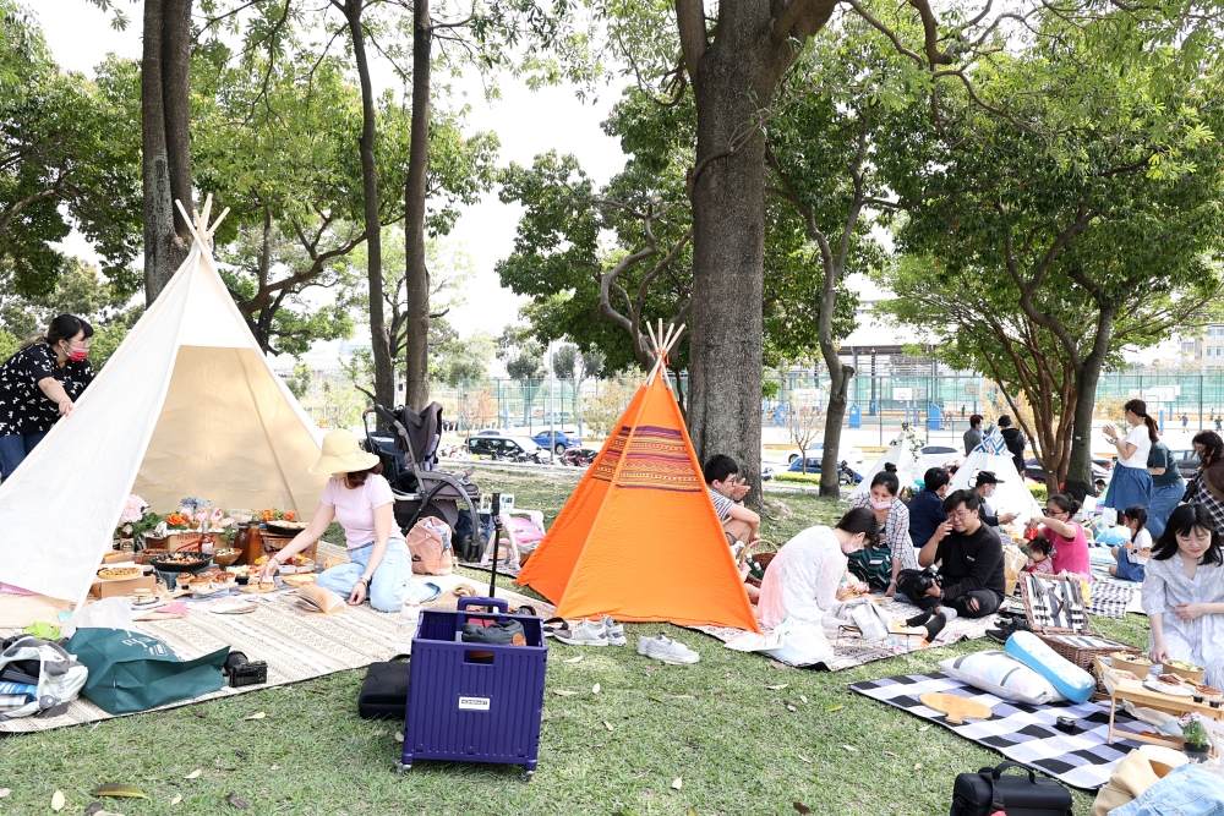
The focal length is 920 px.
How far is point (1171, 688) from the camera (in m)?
4.29
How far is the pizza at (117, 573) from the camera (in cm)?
593.8
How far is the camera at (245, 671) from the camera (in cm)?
443.8
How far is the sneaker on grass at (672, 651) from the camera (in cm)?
523.4
